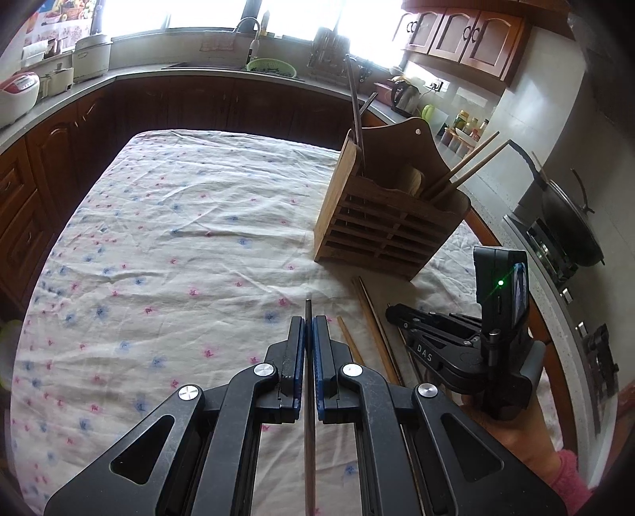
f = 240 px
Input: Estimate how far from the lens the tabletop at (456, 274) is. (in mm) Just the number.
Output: 358
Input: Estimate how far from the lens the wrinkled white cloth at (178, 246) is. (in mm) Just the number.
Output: 243
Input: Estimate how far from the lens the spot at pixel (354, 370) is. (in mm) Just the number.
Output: 78
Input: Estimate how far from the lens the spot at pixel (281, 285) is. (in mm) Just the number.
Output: 250
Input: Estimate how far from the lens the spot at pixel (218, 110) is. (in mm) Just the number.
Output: 1075
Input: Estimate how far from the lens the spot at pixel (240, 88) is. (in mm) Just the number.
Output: 1006
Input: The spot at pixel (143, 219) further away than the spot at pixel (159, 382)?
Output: Yes
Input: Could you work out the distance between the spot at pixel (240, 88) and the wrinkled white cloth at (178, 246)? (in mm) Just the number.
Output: 1174
